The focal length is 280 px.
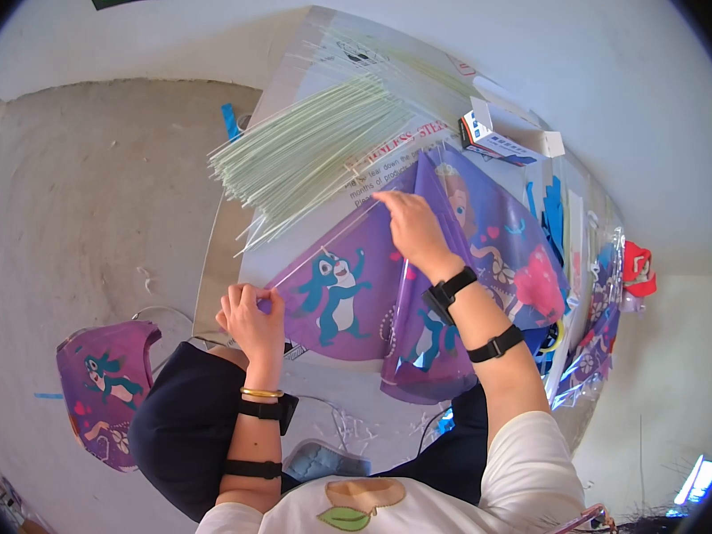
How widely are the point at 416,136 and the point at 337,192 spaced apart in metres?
0.214

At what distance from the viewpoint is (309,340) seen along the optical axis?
1.462 ft

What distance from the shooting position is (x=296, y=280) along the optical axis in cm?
43.9

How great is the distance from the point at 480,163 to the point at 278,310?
1.726 ft

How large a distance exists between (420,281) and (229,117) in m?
0.882

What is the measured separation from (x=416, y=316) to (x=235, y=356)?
1.084 feet

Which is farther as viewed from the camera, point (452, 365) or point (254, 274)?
point (452, 365)

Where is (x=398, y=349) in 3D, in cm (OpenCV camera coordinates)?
(7.7, 14.9, 47.5)

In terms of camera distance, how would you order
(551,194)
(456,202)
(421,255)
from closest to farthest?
(421,255) < (456,202) < (551,194)

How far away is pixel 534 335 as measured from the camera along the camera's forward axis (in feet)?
1.678

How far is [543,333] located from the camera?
1.660ft

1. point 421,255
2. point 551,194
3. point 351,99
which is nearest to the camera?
point 421,255

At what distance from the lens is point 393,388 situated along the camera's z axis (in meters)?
0.481

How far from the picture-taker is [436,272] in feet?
1.224

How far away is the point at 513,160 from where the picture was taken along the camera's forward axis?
0.551m

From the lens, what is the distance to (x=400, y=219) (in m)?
0.393

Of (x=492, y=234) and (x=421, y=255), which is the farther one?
(x=492, y=234)

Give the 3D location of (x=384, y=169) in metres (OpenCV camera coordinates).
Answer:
(0.053, -0.180, 0.484)

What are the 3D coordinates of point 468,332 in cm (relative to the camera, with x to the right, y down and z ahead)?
(15.7, 9.1, 35.0)

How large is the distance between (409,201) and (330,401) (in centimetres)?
81.7

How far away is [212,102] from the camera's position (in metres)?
0.811

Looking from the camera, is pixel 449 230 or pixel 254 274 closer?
pixel 254 274

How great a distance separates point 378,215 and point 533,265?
369 millimetres
